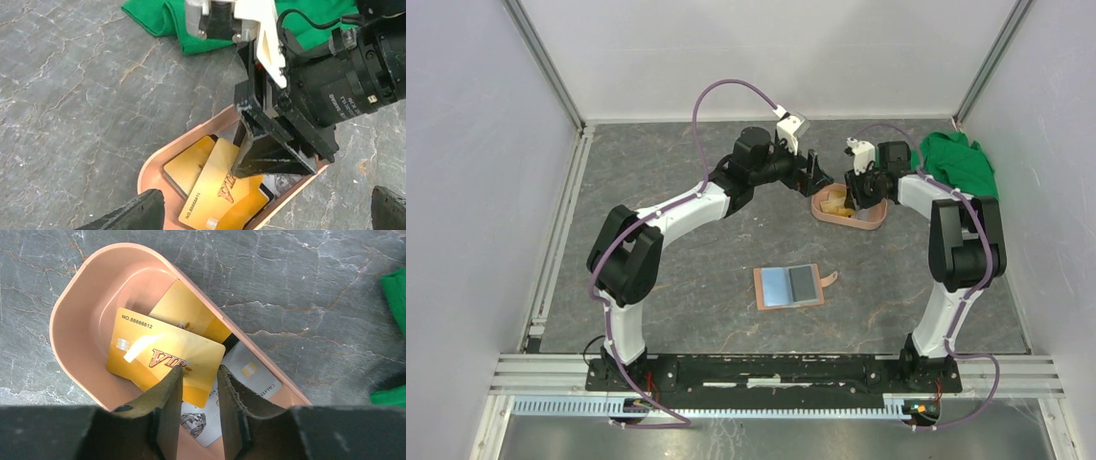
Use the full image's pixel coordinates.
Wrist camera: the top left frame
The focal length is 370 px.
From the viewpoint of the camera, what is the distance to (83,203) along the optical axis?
324 millimetres

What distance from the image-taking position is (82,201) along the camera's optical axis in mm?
325

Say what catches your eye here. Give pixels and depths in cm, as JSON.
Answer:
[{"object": "tray", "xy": [149, 170], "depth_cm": 31.7}]

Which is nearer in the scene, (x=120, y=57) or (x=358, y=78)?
(x=358, y=78)

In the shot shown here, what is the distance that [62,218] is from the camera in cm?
31.6

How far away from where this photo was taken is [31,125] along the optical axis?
35.2cm

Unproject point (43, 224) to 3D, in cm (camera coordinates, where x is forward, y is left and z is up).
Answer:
(31.1, 12.4, -8.7)

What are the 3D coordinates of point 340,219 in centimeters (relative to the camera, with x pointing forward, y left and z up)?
(35.1, -13.8, -10.6)

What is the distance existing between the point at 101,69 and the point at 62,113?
0.194 feet

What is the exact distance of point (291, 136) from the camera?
0.253 metres

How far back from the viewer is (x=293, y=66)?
24.6 cm

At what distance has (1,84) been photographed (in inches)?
14.43

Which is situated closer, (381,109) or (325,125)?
(325,125)

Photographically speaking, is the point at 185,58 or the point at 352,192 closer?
the point at 352,192

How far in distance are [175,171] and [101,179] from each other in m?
0.063

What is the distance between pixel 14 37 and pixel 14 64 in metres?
0.032

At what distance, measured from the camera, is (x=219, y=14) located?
205 millimetres

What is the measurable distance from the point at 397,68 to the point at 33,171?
0.291 meters
